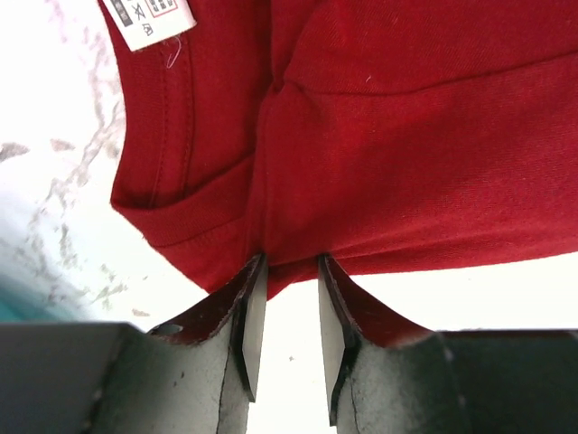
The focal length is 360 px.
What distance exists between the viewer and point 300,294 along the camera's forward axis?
0.167m

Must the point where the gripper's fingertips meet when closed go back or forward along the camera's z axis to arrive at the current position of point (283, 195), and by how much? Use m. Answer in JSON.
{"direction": "back", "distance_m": 0.020}

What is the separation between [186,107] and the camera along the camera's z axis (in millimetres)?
119

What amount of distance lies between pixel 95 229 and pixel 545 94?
6.87 inches

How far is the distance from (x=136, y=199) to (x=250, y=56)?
6.9 centimetres

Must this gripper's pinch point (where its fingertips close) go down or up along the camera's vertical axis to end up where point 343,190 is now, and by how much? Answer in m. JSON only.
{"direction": "up", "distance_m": 0.029}

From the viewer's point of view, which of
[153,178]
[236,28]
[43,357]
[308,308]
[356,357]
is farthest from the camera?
[308,308]

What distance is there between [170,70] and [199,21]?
0.018 m

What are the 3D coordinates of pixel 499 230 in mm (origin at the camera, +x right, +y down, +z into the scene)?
(79, 4, 135)

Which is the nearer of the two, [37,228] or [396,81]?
[396,81]

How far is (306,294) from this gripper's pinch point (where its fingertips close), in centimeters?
2.6

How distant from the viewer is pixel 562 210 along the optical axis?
0.128 meters

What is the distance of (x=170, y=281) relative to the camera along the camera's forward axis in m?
0.165

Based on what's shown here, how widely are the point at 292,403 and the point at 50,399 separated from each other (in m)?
0.216

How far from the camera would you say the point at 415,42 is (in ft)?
0.345

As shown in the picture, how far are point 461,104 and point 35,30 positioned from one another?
0.448 feet

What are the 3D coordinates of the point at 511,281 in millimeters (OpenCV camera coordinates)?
(98, 28, 158)

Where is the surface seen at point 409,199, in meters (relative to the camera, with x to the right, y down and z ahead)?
(0.041, -0.007, 0.126)

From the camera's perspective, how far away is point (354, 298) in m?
0.098

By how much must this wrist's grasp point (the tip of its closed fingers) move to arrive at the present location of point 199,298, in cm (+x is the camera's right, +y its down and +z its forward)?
(-4.4, 2.0, 2.2)

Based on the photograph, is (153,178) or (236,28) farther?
(153,178)

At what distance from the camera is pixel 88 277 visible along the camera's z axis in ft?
0.544

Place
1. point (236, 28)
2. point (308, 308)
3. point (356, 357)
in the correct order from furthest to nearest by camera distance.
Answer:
point (308, 308), point (236, 28), point (356, 357)

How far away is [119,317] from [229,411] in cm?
13.4

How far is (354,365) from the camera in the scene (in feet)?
0.201

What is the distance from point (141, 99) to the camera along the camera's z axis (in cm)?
11.8

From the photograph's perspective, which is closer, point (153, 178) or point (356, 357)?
point (356, 357)
